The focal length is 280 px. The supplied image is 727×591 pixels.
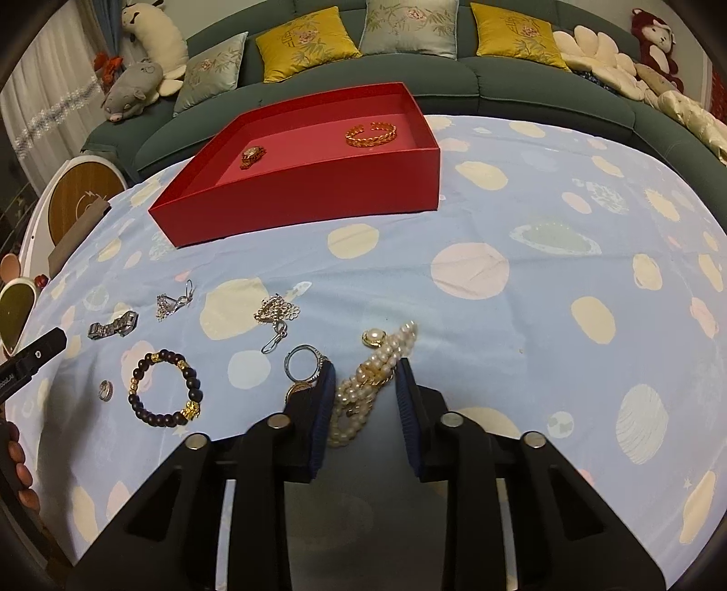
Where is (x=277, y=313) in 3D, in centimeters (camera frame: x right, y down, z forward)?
(-5.1, 1.1, 15.8)

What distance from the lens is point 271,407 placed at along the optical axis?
12.5 centimetres

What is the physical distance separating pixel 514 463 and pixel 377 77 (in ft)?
3.097

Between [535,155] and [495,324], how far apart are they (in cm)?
22.4

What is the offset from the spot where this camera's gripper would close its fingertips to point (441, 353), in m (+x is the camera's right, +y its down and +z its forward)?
(0.036, -0.008, 0.000)

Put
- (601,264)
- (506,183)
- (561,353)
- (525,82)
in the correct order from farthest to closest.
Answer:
(525,82) → (506,183) → (601,264) → (561,353)

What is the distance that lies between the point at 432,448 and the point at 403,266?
0.113m

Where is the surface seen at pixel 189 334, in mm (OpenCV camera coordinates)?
(-116, 26, 159)

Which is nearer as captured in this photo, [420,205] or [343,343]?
[343,343]

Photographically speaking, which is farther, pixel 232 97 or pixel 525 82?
pixel 232 97

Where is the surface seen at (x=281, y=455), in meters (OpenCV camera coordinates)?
(-0.023, 0.045, 0.066)

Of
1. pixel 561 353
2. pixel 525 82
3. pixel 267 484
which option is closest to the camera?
pixel 267 484

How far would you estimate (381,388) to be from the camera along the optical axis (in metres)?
0.124

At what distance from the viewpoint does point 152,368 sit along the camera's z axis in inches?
5.72

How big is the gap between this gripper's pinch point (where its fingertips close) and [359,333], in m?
0.022

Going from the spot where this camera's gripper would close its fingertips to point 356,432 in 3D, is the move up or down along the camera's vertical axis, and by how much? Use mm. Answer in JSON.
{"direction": "down", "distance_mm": 23}

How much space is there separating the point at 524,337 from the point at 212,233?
0.239 meters

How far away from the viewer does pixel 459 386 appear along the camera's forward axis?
0.118m

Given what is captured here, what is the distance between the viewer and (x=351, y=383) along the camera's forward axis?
0.410ft

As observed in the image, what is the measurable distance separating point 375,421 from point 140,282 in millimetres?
248

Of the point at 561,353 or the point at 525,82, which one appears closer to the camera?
the point at 561,353

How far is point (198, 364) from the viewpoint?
0.474 feet

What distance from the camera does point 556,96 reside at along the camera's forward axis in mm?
565

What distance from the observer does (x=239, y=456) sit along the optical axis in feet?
0.198

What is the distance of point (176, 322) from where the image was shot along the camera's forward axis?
0.167m

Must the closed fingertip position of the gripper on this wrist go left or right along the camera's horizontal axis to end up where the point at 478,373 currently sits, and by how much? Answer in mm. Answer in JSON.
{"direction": "right", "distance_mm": 53}
